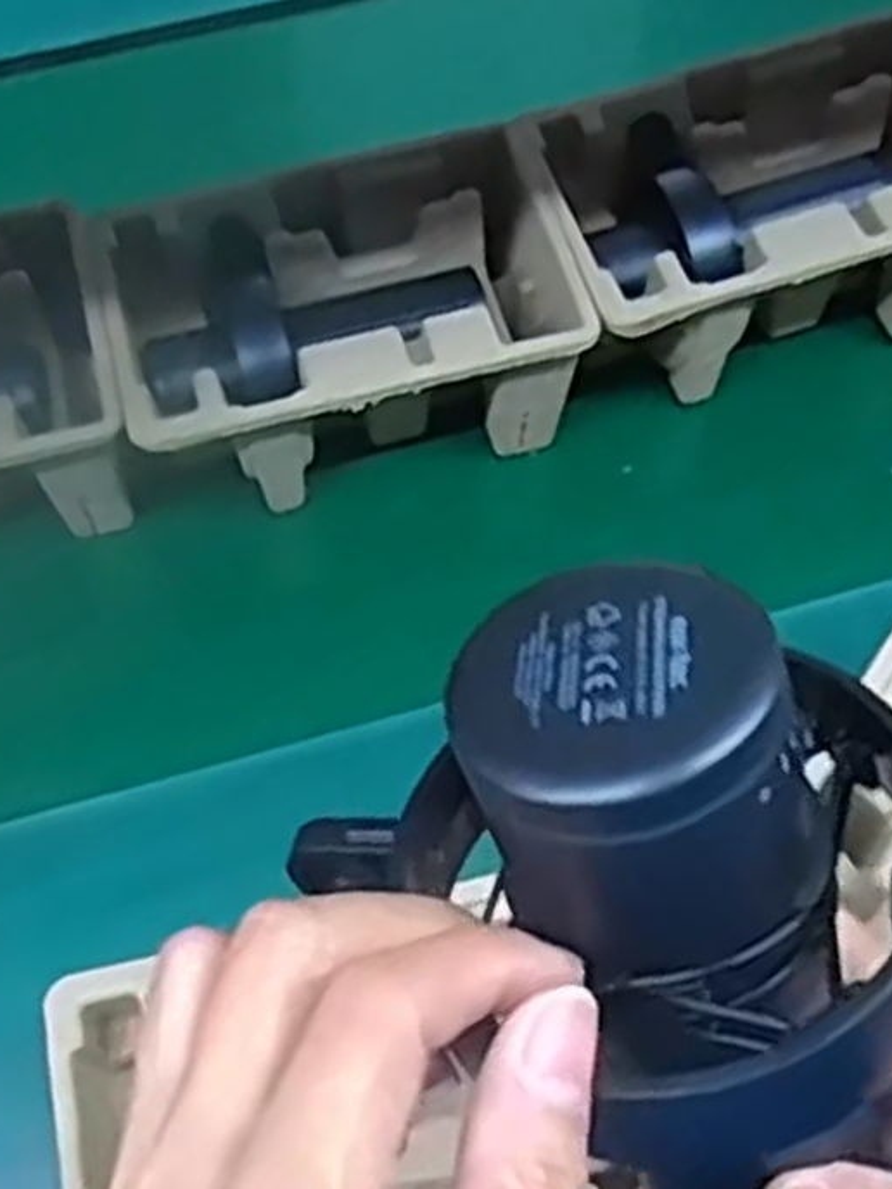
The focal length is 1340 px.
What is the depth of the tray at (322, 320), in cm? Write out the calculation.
Opposite edges: (117, 385), (576, 271)
Physical size: about 24.3 cm
Apparent size = sqrt((576 - 117)^2 + (385 - 271)^2) = 473 px
Depth = focal length * physical size / apparent size = 1340 * 24.3 / 473 = 68.8 cm
